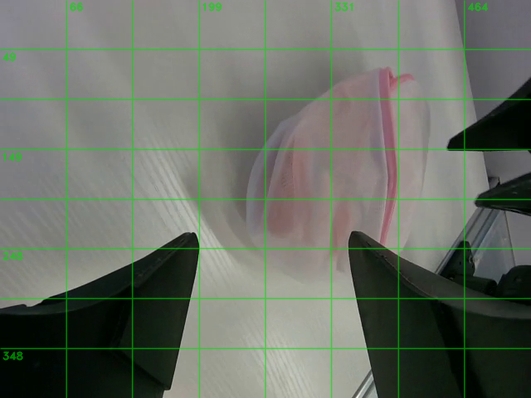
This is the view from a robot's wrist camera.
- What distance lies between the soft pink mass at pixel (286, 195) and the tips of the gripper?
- 3.5 in
